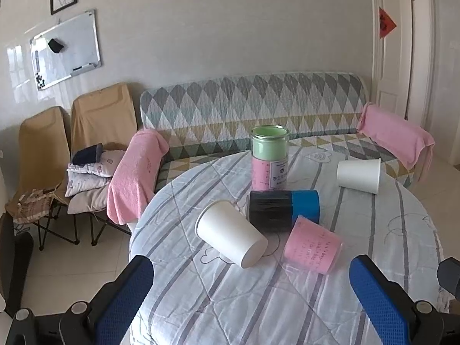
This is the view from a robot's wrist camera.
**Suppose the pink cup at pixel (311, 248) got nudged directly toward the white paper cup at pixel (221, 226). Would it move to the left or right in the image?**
Left.

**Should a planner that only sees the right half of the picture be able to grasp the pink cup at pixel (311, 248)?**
Yes.

